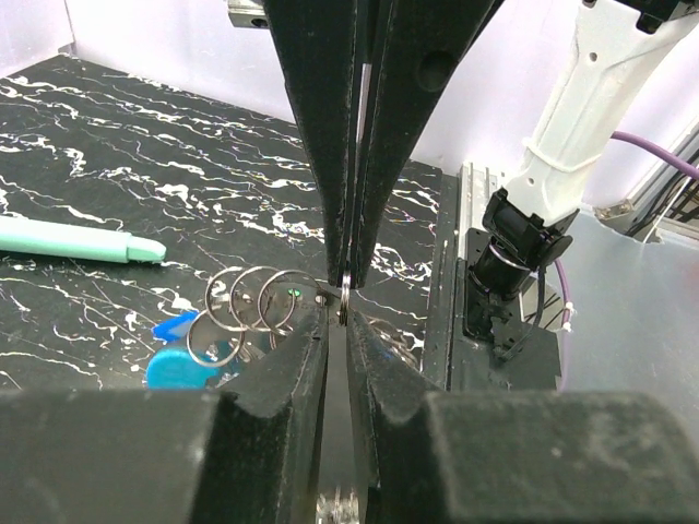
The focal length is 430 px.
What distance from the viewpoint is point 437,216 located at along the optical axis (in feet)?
2.127

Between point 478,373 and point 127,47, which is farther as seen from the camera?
point 127,47

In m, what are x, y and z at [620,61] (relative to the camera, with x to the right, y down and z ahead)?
(0.197, -0.144, 0.298)

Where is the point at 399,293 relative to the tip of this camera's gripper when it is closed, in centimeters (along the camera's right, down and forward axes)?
(7.1, 1.5, 36.2)

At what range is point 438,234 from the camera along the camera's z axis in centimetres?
61.3

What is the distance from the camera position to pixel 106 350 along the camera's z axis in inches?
15.14

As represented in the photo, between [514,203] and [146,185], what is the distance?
446mm

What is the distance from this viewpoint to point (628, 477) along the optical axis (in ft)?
0.098

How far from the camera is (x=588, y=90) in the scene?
0.325m

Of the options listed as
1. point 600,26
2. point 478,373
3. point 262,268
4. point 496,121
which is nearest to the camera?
point 600,26

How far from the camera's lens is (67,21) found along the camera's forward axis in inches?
29.50

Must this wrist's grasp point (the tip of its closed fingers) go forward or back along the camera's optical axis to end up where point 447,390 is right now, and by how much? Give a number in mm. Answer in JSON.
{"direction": "back", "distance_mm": 71}

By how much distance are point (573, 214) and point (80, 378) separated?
0.492 metres

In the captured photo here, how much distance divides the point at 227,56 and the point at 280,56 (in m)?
0.717

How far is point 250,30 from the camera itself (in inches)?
26.72

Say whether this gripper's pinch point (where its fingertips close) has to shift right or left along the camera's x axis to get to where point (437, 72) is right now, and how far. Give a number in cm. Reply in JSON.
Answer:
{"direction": "right", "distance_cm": 2.3}

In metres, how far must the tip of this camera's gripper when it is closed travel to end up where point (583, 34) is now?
0.302

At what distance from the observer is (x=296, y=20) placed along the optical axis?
8.5cm

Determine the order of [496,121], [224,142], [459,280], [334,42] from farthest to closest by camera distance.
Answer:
1. [496,121]
2. [224,142]
3. [459,280]
4. [334,42]

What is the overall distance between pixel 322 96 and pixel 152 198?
49.8 cm

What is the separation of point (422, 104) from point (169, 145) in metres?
0.603

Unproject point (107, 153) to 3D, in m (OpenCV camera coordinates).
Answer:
(-0.320, -0.153, 0.579)

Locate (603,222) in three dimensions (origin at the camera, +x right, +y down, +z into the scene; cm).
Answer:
(45.0, -7.5, 72.8)

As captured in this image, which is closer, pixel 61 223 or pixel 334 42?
pixel 334 42

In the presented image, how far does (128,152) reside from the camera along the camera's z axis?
0.591 m

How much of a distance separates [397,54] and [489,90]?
66.2 centimetres

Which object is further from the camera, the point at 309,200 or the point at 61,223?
the point at 309,200
